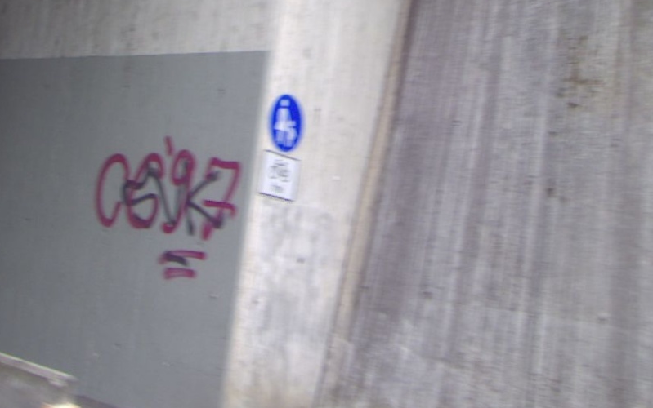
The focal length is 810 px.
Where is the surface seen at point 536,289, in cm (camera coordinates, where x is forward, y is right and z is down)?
(587, 154, 61)

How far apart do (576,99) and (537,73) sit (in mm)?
370

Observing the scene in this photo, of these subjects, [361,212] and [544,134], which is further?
[361,212]

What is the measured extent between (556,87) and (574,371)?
6.80 ft

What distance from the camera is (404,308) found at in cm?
615

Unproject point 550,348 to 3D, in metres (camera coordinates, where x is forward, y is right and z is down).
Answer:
(5.79, 1.62, 1.01)

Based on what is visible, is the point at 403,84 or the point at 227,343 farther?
the point at 403,84

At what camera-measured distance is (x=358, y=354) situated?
20.3ft

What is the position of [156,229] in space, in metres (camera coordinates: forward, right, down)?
(5.99, -1.26, 0.19)

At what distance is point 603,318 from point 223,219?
282 centimetres

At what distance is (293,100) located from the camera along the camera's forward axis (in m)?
5.78

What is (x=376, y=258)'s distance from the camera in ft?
20.9

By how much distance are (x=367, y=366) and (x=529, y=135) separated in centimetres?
210

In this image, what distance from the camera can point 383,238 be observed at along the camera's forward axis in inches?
252

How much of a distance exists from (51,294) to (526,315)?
12.3 ft

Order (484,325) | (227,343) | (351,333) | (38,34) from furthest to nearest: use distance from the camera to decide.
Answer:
(38,34), (351,333), (484,325), (227,343)

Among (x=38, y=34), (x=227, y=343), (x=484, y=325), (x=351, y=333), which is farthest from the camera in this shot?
(x=38, y=34)

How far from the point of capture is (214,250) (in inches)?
222

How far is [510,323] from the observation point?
231 inches

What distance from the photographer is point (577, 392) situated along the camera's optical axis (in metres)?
5.69

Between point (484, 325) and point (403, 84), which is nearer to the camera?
point (484, 325)

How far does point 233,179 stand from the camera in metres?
5.64

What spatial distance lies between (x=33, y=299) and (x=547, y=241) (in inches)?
163
